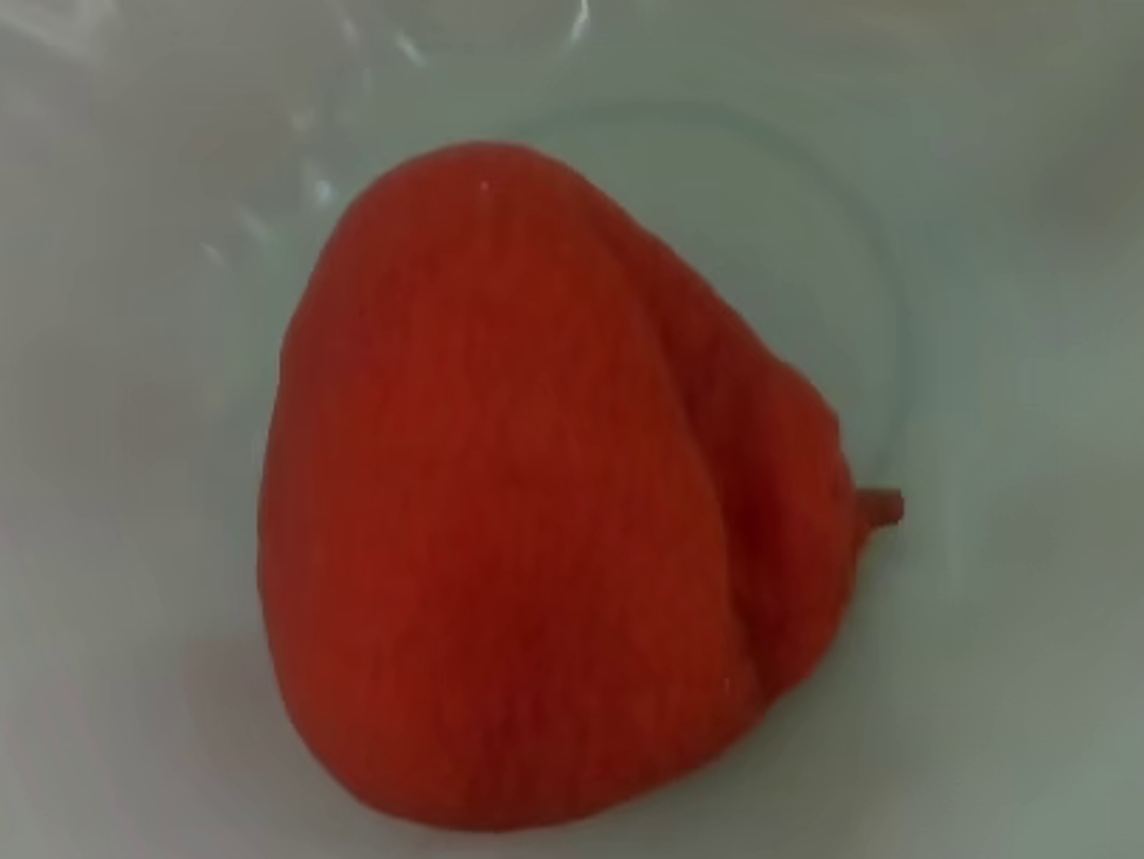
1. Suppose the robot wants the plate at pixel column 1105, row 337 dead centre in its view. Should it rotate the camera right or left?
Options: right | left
right
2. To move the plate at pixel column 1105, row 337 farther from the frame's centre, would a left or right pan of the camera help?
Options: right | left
left
